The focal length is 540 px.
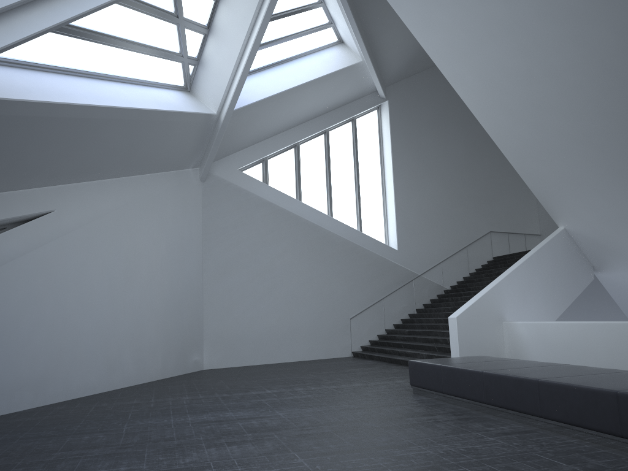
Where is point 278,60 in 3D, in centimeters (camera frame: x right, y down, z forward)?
(-110, -545, 1692)

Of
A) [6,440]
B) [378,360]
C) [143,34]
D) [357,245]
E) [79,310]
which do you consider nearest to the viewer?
[6,440]

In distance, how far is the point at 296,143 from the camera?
62.8ft

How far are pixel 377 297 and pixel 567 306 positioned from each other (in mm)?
6310

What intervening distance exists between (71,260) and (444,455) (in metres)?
8.36

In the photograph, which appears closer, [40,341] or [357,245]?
[40,341]

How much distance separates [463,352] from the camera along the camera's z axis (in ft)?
39.7

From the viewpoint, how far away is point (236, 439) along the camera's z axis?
644 cm

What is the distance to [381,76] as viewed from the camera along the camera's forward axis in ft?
65.6

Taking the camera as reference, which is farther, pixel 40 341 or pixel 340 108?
pixel 340 108

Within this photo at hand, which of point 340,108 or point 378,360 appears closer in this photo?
point 378,360

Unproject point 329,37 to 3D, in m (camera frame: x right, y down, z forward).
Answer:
(0.51, -6.51, 17.89)

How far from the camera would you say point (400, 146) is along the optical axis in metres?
21.1

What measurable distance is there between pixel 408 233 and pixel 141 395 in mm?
12573

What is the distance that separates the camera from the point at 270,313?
56.0 feet

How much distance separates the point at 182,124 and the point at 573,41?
29.1 feet

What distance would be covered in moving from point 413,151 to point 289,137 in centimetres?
560

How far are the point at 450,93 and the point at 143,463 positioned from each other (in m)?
20.8

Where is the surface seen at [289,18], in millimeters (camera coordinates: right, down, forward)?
(-702, -6278, 15749)

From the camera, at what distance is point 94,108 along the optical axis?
402 inches

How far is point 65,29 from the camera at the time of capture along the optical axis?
31.8 ft

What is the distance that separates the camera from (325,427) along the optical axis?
6.94 m

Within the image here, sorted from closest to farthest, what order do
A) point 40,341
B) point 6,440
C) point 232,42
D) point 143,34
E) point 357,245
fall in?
point 6,440
point 40,341
point 143,34
point 232,42
point 357,245
